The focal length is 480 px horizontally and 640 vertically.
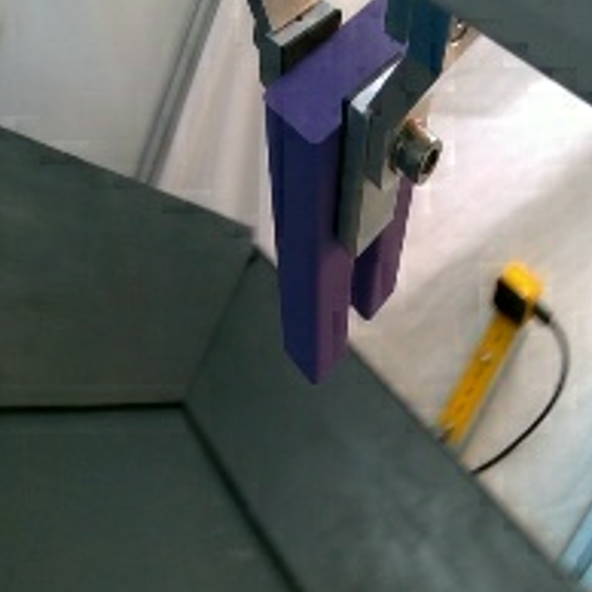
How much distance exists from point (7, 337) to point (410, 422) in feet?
1.42

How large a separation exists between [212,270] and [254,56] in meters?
0.41

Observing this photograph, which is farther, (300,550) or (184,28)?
(184,28)

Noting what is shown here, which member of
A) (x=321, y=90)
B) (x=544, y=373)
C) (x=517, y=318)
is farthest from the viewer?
(x=544, y=373)

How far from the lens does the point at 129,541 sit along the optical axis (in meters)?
0.42

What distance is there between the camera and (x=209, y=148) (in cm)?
98.4

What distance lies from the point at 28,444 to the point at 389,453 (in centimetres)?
37.0

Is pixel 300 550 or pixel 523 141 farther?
pixel 523 141

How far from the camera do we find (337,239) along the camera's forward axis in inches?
5.12

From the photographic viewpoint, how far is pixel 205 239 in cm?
66.7

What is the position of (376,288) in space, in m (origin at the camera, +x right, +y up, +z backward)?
(0.029, 0.002, -0.173)

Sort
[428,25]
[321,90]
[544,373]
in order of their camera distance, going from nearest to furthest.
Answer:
[428,25]
[321,90]
[544,373]

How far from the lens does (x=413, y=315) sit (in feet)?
2.18

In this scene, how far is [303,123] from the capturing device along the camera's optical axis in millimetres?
109

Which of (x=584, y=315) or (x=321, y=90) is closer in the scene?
(x=321, y=90)

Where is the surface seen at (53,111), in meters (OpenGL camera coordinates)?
(-0.465, 0.266, -0.910)

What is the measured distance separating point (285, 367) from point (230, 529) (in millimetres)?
172

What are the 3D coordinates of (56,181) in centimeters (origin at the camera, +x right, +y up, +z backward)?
(-25.4, 9.1, -50.4)

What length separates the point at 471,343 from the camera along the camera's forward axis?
0.63m

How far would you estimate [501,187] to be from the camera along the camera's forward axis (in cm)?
61.5

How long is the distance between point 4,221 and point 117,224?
0.12 metres

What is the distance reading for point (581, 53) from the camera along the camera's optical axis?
6.1cm

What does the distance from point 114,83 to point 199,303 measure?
50.7 centimetres
